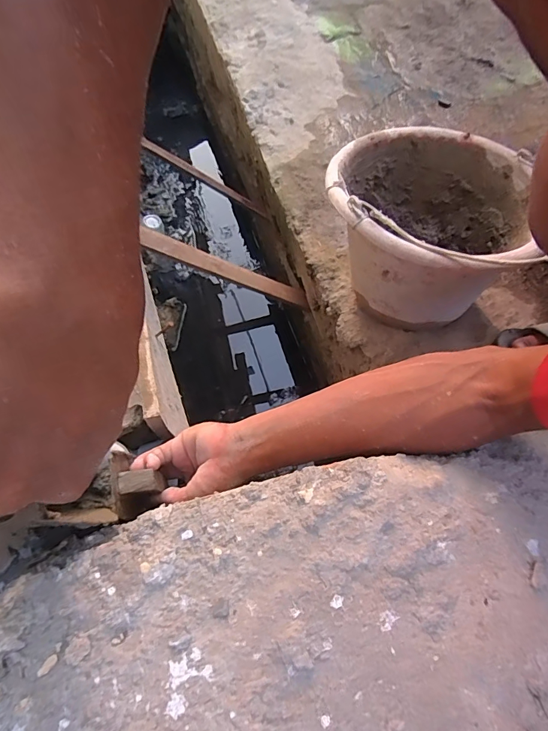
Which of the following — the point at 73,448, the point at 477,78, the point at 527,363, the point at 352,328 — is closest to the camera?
the point at 73,448

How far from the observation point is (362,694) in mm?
244

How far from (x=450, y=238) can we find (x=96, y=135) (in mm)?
524

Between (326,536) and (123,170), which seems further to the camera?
(326,536)

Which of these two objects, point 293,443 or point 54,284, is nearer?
point 54,284

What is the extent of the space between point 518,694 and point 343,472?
18.5cm

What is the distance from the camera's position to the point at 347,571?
27.2cm

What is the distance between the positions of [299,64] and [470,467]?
2.818 feet

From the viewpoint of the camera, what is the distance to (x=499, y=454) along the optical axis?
1.170ft

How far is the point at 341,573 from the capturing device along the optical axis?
10.69 inches

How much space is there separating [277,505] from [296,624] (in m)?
0.08

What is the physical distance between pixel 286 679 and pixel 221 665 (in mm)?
41

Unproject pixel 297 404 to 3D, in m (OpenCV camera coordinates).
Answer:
(0.024, 0.037, 0.392)

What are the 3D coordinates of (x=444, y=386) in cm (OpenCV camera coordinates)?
(14.5, 1.8, 34.0)

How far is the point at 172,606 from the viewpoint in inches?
10.73

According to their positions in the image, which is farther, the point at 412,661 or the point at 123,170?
the point at 412,661

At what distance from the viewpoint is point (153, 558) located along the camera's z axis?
0.28 m

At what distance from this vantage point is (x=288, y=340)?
1.11 metres

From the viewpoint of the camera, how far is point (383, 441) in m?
0.35

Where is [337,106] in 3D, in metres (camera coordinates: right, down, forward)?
(0.125, -0.489, 0.800)

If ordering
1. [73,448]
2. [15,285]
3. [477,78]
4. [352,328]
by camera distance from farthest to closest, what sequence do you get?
[477,78] > [352,328] > [73,448] > [15,285]

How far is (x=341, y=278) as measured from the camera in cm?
60.2

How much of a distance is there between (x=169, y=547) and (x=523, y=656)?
25.9cm
